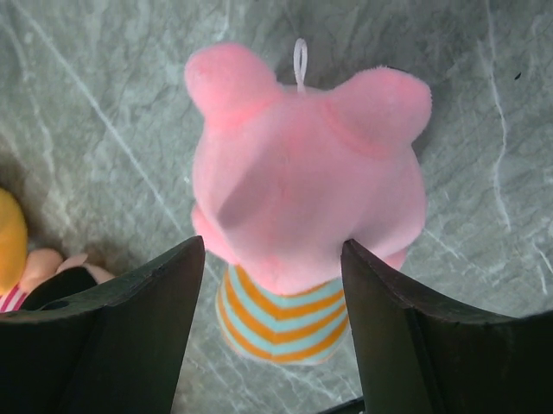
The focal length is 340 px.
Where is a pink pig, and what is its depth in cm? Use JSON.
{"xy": [302, 172], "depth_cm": 13.0}
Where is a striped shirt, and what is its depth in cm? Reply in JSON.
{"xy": [298, 329], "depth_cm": 19.2}
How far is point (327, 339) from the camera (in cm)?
20.0
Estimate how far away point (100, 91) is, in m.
0.231
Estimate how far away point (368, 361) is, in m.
0.103
